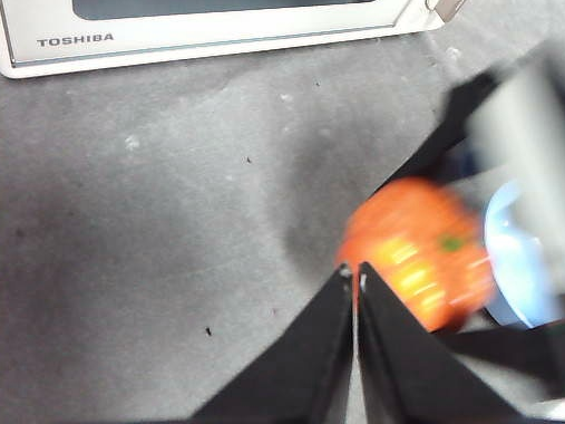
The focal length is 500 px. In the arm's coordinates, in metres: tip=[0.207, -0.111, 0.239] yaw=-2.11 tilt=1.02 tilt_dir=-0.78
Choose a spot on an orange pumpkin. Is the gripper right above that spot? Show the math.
Orange pumpkin: pixel (412, 229)
Going straight down, the gripper lands at: (223, 417)
Error right in the picture ≈ 0.049 m
Error up in the picture ≈ 0.054 m
Picture right, in the arm's axes = (cos(yaw), sin(yaw)) = (cos(-2.11), sin(-2.11)) = (-0.513, -0.858)
Picture up, in the arm's axes = (-sin(yaw), cos(yaw)) = (0.858, -0.513)
Move = error right · picture right + error up · picture up = 0.049 · (-0.513, -0.858) + 0.054 · (0.858, -0.513) = (0.021, -0.070) m
Goal = tip + move = (0.207, -0.111) + (0.021, -0.070) = (0.228, -0.181) m
Distance to move = √(0.021² + (-0.070)²) = 0.073 m
Lined up (within 0.02 m)? 0.073 ≥ 0.02, so no
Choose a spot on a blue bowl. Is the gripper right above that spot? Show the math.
Blue bowl: pixel (517, 311)
Going straight down, the gripper lands at: (223, 417)
Error right in the picture ≈ 0.179 m
Error up in the picture ≈ 0.066 m
Picture right, in the arm's axes = (cos(yaw), sin(yaw)) = (cos(-2.11), sin(-2.11)) = (-0.513, -0.858)
Picture up, in the arm's axes = (-sin(yaw), cos(yaw)) = (0.858, -0.513)
Move = error right · picture right + error up · picture up = 0.179 · (-0.513, -0.858) + 0.066 · (0.858, -0.513) = (-0.035, -0.187) m
Goal = tip + move = (0.207, -0.111) + (-0.035, -0.187) = (0.172, -0.298) m
Distance to move = √((-0.035)² + (-0.187)²) = 0.190 m
Lined up (within 0.02 m)? 0.190 ≥ 0.02, so no
